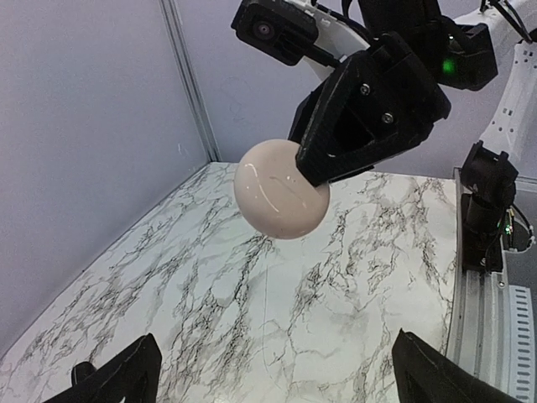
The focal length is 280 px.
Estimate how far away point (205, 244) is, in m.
0.544
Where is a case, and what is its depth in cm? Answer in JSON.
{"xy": [277, 201], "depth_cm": 12.5}
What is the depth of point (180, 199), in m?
0.720
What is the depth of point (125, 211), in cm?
67.7
